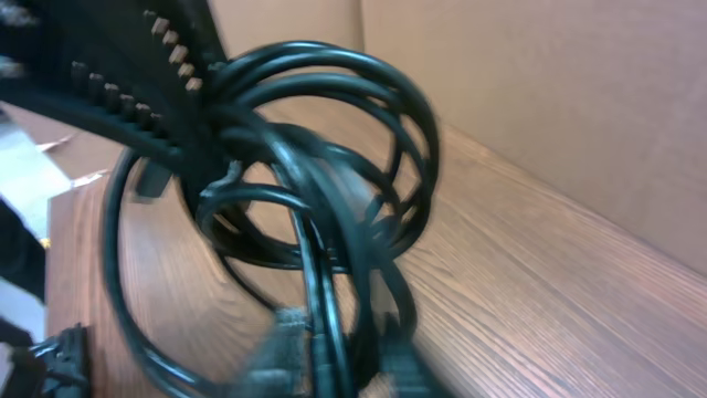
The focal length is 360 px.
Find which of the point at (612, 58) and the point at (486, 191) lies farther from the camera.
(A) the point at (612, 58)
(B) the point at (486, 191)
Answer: (B)
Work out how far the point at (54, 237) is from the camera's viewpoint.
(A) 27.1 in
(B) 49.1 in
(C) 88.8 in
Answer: (A)
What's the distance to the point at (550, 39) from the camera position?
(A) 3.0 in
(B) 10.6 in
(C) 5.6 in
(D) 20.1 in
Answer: (D)
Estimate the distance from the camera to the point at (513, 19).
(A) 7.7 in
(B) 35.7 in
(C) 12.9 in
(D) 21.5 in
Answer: (D)
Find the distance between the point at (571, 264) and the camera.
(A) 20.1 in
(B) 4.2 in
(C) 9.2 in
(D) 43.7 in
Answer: (A)
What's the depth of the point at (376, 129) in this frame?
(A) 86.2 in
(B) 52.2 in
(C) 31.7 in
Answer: (C)
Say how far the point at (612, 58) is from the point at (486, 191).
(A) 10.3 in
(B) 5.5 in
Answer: (A)
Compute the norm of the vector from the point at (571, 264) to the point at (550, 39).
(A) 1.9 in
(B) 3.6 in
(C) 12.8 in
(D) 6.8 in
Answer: (C)
